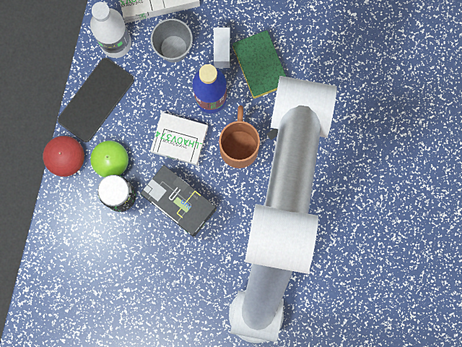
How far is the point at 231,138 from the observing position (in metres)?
1.960

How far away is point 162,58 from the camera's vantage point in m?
1.938

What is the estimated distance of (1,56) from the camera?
293.5 cm

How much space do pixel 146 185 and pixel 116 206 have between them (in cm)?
7.0

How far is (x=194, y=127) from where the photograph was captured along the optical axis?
6.367 feet

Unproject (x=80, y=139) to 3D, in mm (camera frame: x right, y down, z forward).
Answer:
(-284, -65, 1958)

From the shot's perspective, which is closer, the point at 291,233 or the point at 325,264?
the point at 291,233

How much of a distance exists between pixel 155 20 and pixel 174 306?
54.3 cm

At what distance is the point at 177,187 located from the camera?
6.159ft

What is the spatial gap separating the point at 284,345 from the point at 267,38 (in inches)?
22.53

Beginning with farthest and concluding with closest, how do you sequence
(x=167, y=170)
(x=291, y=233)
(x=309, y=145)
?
1. (x=167, y=170)
2. (x=309, y=145)
3. (x=291, y=233)

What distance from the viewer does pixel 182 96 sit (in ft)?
6.475

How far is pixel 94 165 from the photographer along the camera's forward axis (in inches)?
75.09

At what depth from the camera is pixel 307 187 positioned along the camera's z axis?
1.379m

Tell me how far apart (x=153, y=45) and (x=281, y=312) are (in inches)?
21.21

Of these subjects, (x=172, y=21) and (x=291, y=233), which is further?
(x=172, y=21)

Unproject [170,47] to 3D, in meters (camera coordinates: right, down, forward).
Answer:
(-0.115, -0.240, 1.980)
